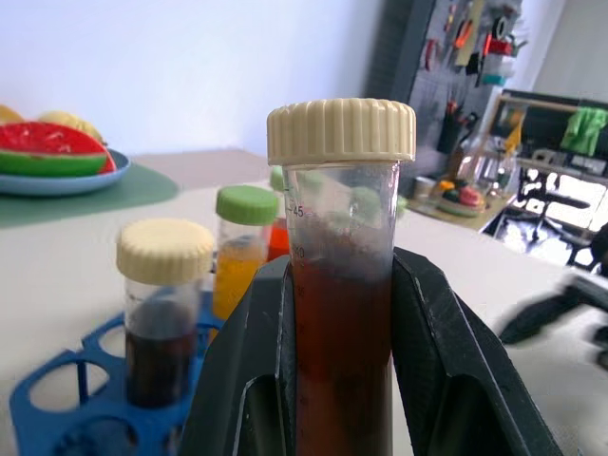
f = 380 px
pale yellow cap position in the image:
(341,129)
